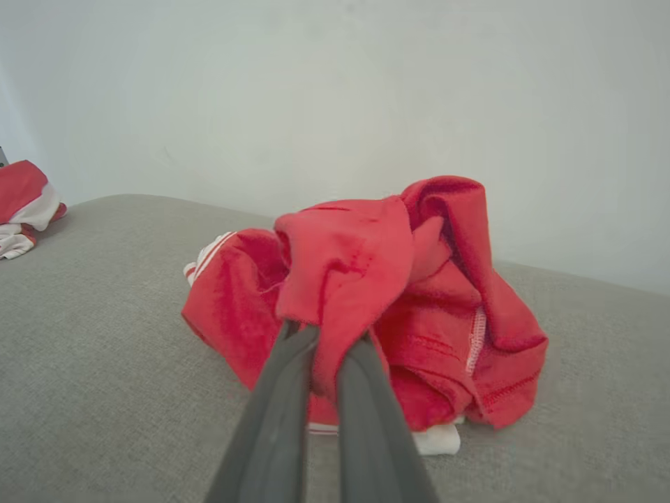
camera range to the point at (356,164): 52.9 cm.
distance from camera to the point at (599,193): 40.2 cm.
which farther the point at (636,126) vs the point at (190,434): The point at (636,126).
the point at (356,164) to the point at (618,429) dist: 44.5 cm.
lens-to-point at (149,443) distance: 17.0 cm.
viewer distance to the point at (618,429): 16.3 cm.
